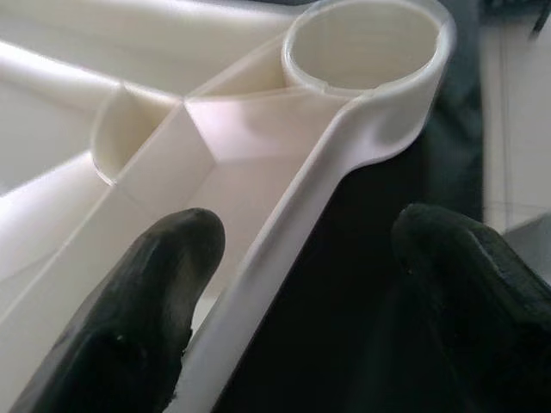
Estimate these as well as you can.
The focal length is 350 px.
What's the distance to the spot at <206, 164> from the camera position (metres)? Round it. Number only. 0.18
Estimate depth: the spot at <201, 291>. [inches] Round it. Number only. 3
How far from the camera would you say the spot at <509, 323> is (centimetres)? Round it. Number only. 6
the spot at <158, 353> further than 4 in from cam No.
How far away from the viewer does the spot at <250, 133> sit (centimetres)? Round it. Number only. 16
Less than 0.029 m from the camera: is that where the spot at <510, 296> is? No.
